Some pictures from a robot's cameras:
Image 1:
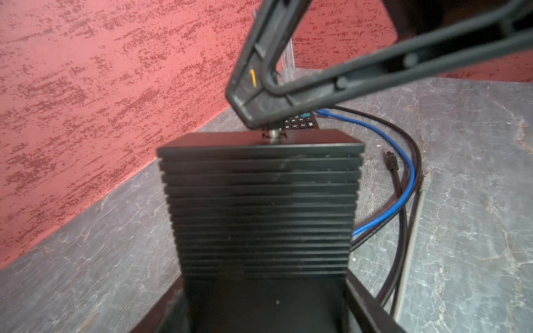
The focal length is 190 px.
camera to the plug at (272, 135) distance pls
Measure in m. approximately 0.067 meters
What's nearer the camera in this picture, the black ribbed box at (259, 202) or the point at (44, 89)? the black ribbed box at (259, 202)
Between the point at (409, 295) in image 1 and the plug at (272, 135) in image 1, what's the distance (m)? approximately 0.234 meters
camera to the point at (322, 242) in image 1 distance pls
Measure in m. approximately 0.069 meters
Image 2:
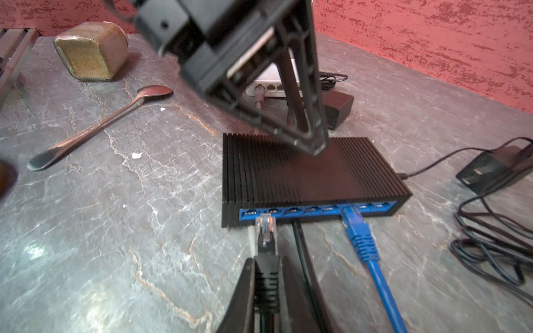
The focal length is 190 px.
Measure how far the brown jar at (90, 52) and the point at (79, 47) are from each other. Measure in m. approximately 0.012 meters
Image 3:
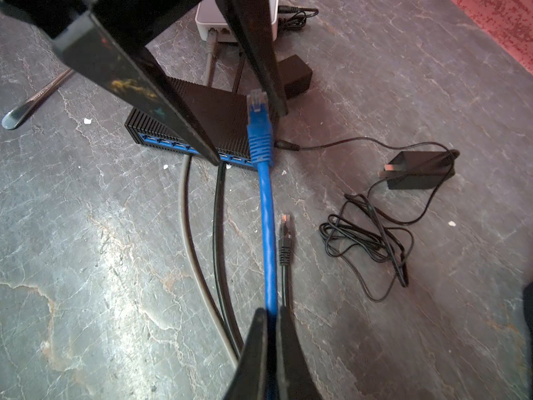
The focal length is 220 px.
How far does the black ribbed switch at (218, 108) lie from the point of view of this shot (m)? approximately 0.223 meters
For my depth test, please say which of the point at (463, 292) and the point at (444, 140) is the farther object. the point at (444, 140)
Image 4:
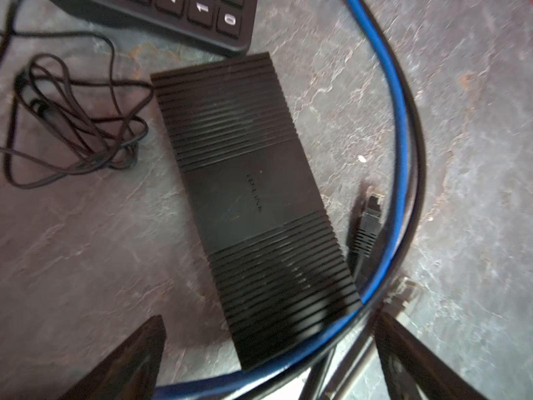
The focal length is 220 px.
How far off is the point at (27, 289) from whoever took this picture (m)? approximately 0.113 meters
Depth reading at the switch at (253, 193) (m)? approximately 0.120 meters
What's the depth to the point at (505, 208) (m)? approximately 0.178 meters
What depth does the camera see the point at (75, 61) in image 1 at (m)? approximately 0.353 meters
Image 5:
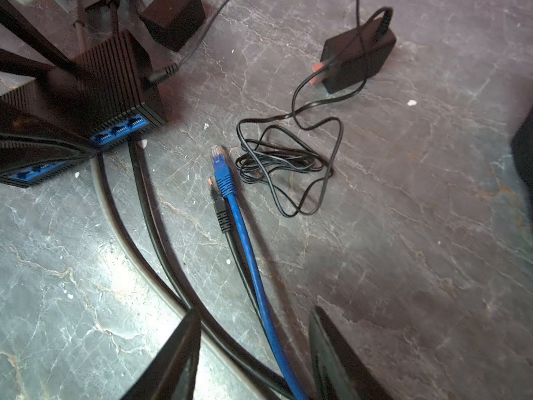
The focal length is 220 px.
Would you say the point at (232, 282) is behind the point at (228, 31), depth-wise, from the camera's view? no
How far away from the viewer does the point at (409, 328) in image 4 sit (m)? approximately 0.147 meters
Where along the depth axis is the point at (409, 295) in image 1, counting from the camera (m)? approximately 0.191 meters
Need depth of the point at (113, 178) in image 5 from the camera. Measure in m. approximately 0.189 meters
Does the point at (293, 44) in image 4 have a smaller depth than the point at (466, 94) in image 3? yes
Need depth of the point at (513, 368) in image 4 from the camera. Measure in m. approximately 0.156 meters
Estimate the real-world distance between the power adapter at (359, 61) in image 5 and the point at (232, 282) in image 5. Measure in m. approximately 0.190 meters
